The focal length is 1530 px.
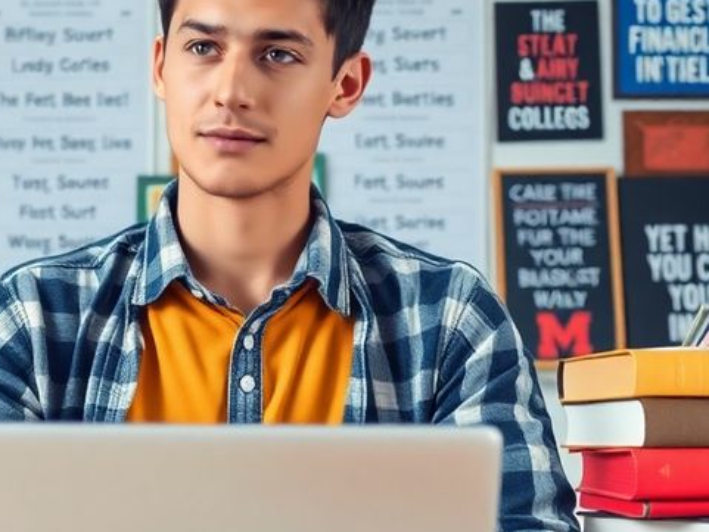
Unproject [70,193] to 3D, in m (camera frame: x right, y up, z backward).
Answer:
(-0.51, 0.13, -2.69)

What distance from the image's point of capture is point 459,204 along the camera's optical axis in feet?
8.98

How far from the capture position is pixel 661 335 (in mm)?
2760

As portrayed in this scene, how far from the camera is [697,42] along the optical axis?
280 cm

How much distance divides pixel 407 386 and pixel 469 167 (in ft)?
4.31

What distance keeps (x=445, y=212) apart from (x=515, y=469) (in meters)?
1.41

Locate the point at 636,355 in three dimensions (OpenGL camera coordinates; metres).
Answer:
(0.23, -0.08, -1.31)

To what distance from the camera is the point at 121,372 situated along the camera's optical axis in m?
1.44

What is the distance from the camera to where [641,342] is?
2.75m

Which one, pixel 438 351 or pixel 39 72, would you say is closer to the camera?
pixel 438 351

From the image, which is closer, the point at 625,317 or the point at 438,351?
the point at 438,351

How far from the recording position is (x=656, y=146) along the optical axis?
278cm

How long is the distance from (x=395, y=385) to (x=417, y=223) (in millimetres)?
1261

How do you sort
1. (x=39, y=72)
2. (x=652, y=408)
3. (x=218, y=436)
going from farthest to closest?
(x=39, y=72), (x=652, y=408), (x=218, y=436)

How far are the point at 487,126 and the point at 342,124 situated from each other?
26 cm

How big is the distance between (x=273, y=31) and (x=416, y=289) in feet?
0.96

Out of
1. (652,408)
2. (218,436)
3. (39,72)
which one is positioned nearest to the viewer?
(218,436)

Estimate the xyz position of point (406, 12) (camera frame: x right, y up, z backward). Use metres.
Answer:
(0.09, 0.45, -2.75)

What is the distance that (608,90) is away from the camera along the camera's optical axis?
2.79 m

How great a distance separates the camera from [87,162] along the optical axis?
2.69m

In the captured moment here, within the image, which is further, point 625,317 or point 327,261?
point 625,317

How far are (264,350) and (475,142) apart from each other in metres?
1.35

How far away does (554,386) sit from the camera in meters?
2.76
